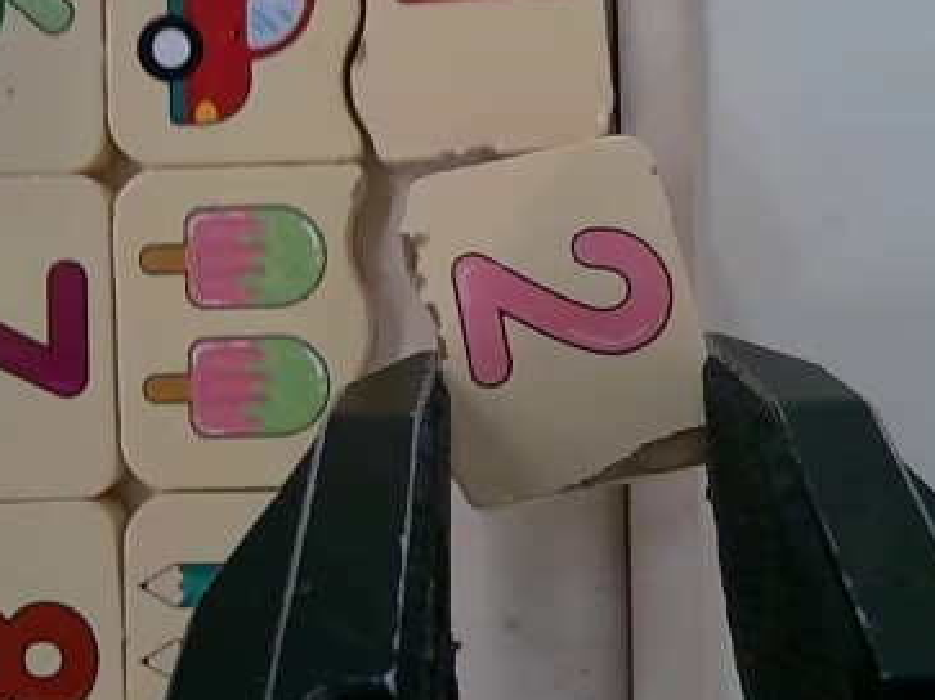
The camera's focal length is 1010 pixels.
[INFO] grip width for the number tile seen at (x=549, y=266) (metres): 0.025
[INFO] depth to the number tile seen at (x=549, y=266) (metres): 0.099
